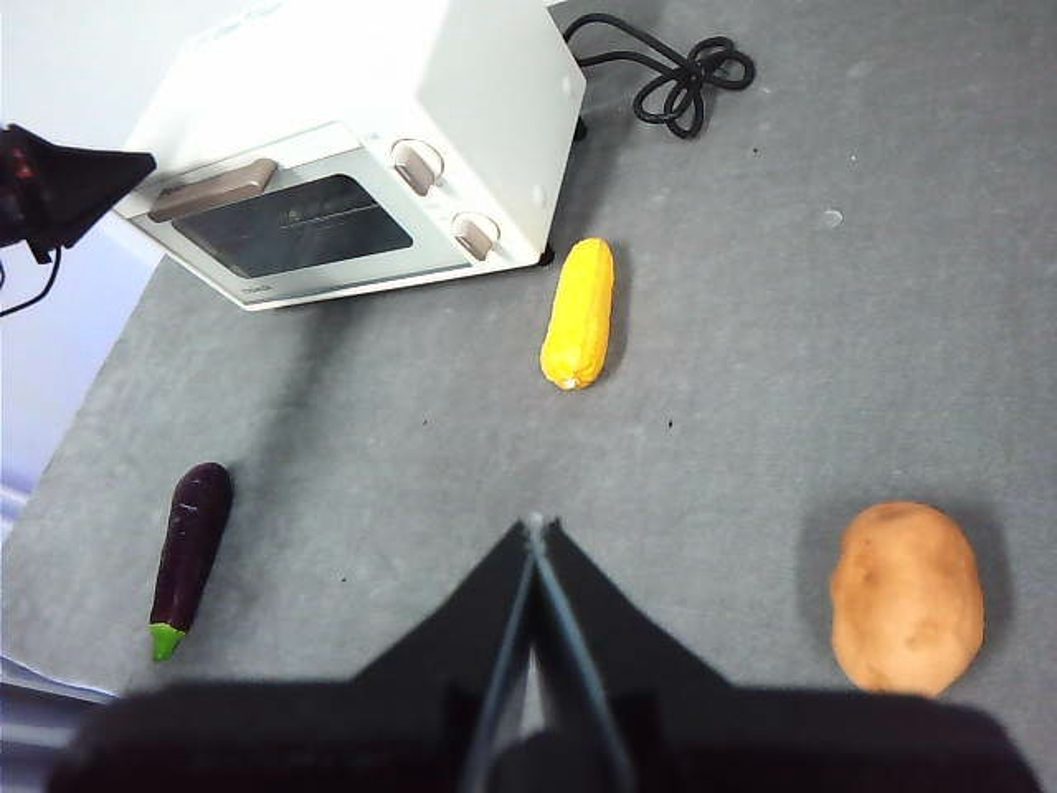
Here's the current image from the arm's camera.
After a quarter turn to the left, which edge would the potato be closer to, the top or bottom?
top
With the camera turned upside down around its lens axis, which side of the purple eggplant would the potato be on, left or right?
left
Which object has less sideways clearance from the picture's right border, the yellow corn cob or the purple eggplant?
the yellow corn cob
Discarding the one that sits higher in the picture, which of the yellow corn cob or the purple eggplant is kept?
the purple eggplant
